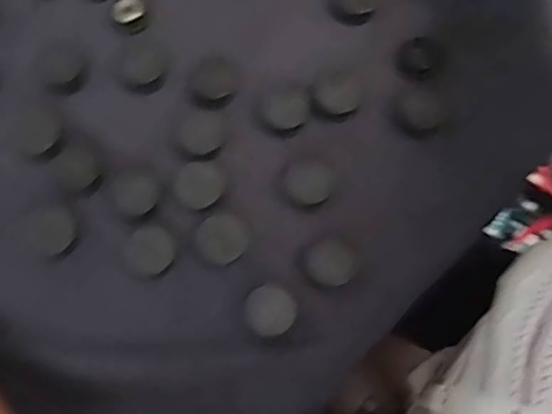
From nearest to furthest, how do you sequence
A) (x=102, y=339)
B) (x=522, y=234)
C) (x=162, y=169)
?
(x=102, y=339) < (x=162, y=169) < (x=522, y=234)

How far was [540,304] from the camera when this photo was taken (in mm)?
290

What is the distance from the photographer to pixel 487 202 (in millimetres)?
377

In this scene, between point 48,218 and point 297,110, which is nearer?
point 48,218

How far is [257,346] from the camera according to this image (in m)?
0.348

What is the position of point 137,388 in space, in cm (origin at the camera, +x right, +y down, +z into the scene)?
(-9.1, 11.8, 33.4)

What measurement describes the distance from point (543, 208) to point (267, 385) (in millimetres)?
559

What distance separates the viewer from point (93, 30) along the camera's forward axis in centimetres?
42.1

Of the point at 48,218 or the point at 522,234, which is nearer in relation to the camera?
the point at 48,218

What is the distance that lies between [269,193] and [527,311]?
173 mm

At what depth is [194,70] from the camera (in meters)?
0.410

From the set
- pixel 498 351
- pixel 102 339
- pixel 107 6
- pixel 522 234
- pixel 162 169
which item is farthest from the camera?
pixel 522 234

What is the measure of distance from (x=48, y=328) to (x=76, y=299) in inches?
1.02

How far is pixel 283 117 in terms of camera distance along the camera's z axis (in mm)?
399

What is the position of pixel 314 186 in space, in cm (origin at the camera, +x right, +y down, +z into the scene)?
(2.5, -1.4, 38.5)

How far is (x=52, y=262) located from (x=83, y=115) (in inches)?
4.44

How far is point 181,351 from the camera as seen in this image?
13.60 inches

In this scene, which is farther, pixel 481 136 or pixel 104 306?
pixel 481 136

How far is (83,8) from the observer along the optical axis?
429 millimetres

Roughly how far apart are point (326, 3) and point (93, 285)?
27.7 centimetres

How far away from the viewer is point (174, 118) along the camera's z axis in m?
0.397

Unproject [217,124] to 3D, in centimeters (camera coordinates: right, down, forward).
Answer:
(-4.5, -5.9, 39.5)

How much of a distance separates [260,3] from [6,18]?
20.5 cm
